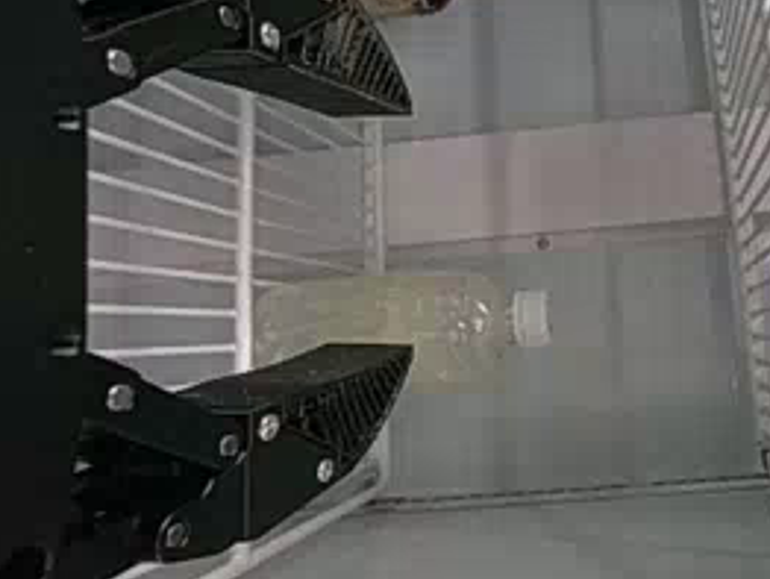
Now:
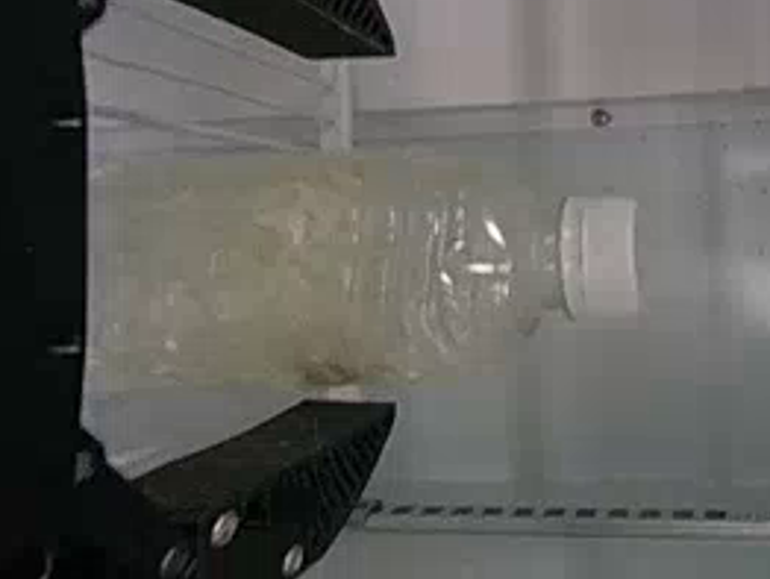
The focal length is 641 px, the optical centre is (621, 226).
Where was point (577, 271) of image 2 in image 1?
[520, 324]
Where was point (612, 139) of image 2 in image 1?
[550, 258]
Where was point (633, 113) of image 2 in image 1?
[562, 241]
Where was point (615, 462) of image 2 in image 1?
[558, 469]
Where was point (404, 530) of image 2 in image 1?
[421, 510]
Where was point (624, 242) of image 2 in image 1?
[541, 310]
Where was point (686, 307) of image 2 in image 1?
[600, 362]
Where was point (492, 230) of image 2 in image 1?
[480, 306]
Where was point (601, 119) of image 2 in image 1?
[542, 245]
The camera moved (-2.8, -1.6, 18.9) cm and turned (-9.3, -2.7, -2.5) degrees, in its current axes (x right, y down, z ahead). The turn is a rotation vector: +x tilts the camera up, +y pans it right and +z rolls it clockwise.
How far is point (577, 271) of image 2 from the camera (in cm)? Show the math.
In image 1: (520, 324)
Lens distortion: small
Without the rotation = (520, 324) rotated by (9.3, 2.7, 2.5) degrees = (550, 215)
Shift in y = 215 − 271 = -56 px
Pixels from centre = 215 − 226 = -11 px
Depth = (focal length × move down − pixels from centre × move ahead) / shift = (641 × (-1.6) − (-11) × 18.9) / (-56) = (-1025.6 − (-207.9)) / (-56) = -817.7 / (-56) = 14.6 cm
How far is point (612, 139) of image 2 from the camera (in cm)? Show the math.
In image 1: (550, 258)
Lens distortion: small
Without the rotation = (550, 258) rotated by (9.3, 2.7, 2.5) degrees = (581, 151)
Shift in x = 581 − 612 = -31 px
Pixels from centre = 581 − 621 = -40 px
Depth = (focal length × move right − pixels from centre × move ahead) / shift = (641 × (-2.8) − (-40) × 18.9) / (-31) = (-1794.8 − (-756)) / (-31) = -1038.8 / (-31) = 33.5 cm
